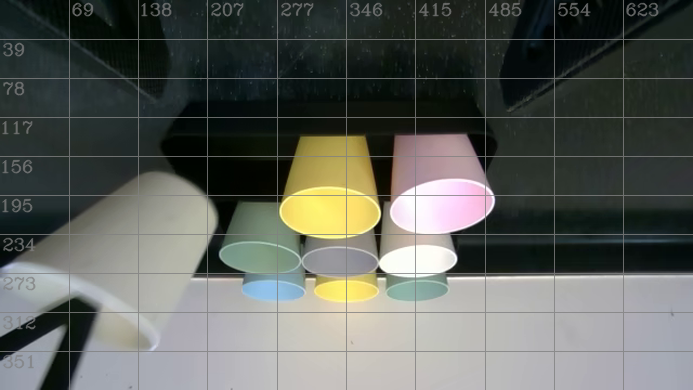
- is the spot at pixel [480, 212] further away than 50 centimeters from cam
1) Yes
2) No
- 2
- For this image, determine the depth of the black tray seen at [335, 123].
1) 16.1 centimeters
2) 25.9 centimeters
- 2
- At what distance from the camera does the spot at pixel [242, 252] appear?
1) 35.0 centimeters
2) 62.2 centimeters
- 1
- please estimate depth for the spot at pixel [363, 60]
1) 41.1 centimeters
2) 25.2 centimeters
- 2
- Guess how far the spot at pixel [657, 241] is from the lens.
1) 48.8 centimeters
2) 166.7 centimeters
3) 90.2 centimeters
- 1
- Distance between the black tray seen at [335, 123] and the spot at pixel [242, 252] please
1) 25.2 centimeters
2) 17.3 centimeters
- 2
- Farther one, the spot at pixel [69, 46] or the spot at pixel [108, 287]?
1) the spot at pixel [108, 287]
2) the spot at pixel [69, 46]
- 1
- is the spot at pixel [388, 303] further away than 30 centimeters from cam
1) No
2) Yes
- 2
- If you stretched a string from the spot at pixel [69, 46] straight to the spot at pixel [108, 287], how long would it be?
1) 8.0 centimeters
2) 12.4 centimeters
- 2
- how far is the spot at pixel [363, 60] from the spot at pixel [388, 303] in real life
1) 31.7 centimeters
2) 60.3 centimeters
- 1
